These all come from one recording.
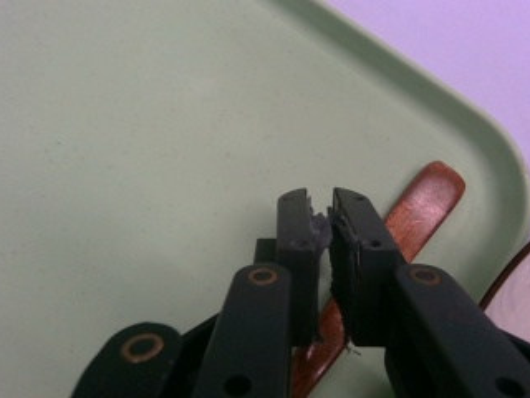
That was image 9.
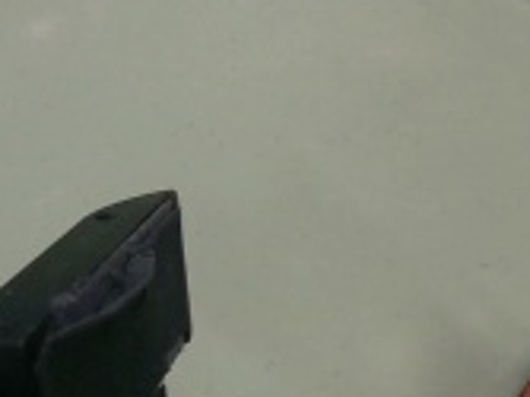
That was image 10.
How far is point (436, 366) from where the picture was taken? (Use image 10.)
That's 149 mm.
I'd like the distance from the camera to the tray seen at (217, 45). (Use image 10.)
Close to 203 mm.
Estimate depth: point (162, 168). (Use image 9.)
129 mm.
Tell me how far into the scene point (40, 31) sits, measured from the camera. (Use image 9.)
I'd say 147 mm.
